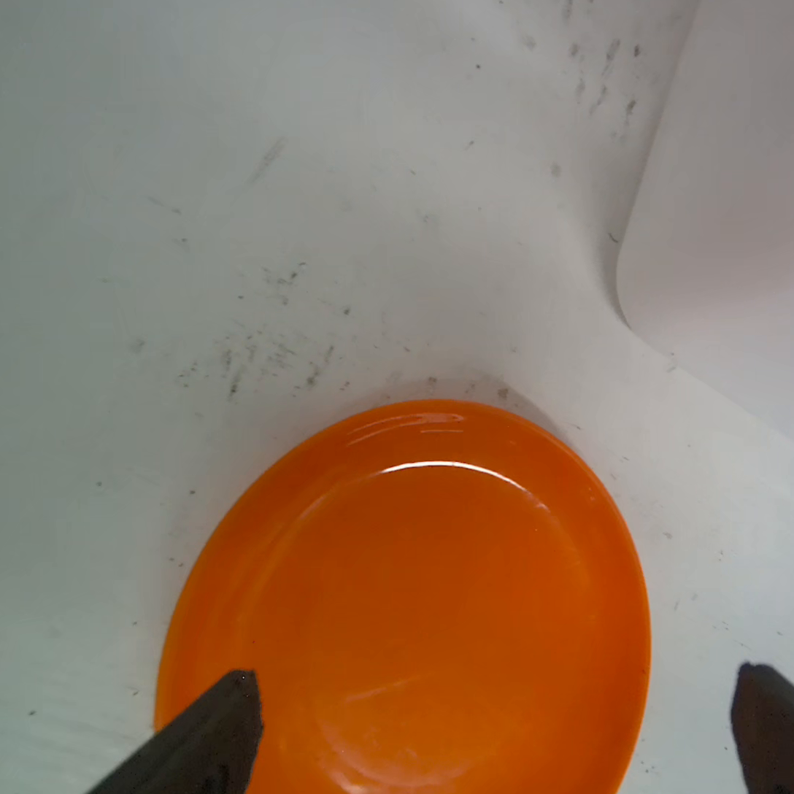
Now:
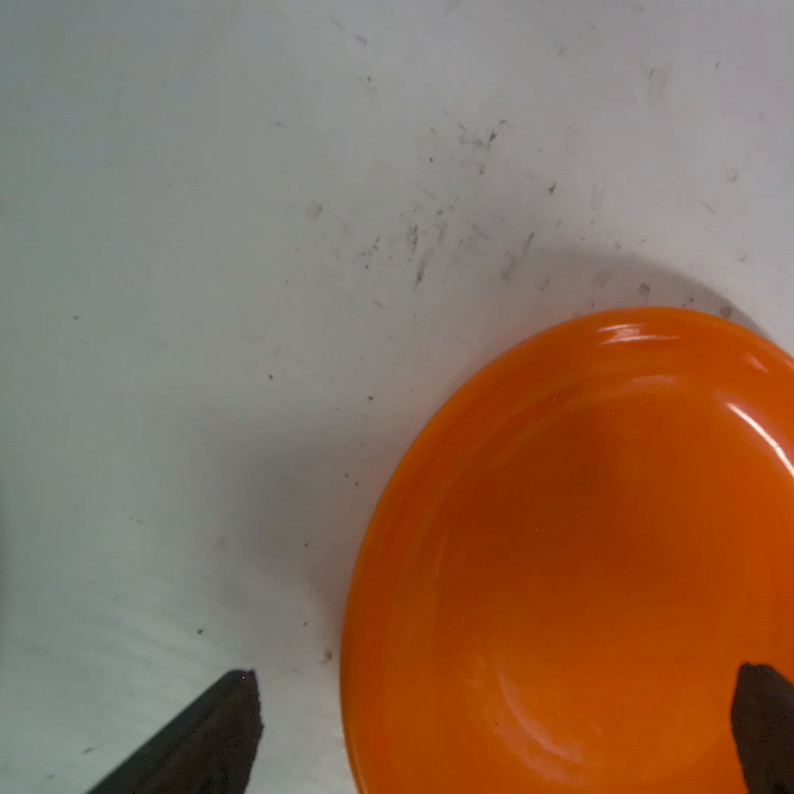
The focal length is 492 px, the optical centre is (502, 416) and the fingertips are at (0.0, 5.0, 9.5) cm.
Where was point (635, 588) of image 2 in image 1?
[438, 625]
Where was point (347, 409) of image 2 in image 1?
[171, 503]
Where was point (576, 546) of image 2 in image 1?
[383, 595]
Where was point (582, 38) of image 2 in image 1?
[366, 197]
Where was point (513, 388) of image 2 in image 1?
[313, 472]
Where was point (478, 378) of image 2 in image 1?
[282, 467]
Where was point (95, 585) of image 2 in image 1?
out of view
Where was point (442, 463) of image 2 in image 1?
[253, 539]
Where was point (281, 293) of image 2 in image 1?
[107, 413]
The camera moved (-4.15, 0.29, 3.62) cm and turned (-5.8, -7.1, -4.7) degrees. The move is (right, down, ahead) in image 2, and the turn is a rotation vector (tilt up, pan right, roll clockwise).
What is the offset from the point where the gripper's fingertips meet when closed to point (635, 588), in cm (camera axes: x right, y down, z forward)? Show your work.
In image 1: (438, 625)
Lens distortion: small
Corrected for the turn = (438, 625) rotated by (5.8, 7.1, 4.7) degrees = (486, 564)
Parallax in x = 486 - 635 = -149 px
Pixels from centre = 486 - 502 = -16 px
Depth = (focal length * move right - pixels from centre * move ahead) / parallax = (492 * (-4.15) - (-16) * 3.62) / (-149) = (-2041.8 - (-57.92)) / (-149) = -1983.88 / (-149) = 13.3 cm
Right of the camera ~ 3.6 cm
Down from the camera ~ 4.4 cm
Offset = (right, down, depth) - fingertips = (3.6, 4.4, 13.3) - (0.0, 5.0, 9.5) = (3.6, -0.6, 3.8) cm
If I closed now, would that point be between the fingertips? no
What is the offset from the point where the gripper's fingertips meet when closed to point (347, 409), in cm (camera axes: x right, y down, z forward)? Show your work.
In image 1: (171, 503)
Lens distortion: small
Corrected for the turn = (171, 503) rotated by (5.8, 7.1, 4.7) degrees = (252, 425)
Parallax in x = 252 - 347 = -95 px
Pixels from centre = 252 - 502 = -250 px
Depth = (focal length * move right - pixels from centre * move ahead) / parallax = (492 * (-4.15) - (-250) * 3.62) / (-95) = (-2041.8 - (-905)) / (-95) = -1136.8 / (-95) = 12.0 cm
Right of the camera = (x - centre x) * depth / focal length = (347 - 502) * 12.0 / 492 = -3.8 cm
Down from the camera = (y - centre y) * depth / focal length = (409 - 416) * 12.0 / 492 = -0.2 cm
Offset = (right, down, depth) - fingertips = (-3.8, -0.2, 12.0) - (0.0, 5.0, 9.5) = (-3.8, -5.2, 2.5) cm
If I closed now, would that point be between the fingertips? no
